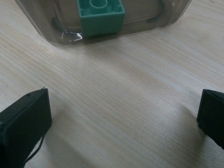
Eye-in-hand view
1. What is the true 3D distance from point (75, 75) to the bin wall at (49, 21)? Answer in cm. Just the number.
5.2
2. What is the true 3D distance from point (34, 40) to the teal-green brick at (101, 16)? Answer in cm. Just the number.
6.4
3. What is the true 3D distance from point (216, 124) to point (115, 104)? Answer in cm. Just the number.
5.7
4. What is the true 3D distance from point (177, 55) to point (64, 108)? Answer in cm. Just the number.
9.4
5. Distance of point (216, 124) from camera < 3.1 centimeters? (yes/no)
No.
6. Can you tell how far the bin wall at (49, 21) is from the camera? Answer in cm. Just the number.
12.2
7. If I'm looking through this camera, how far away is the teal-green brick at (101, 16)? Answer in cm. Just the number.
10.3
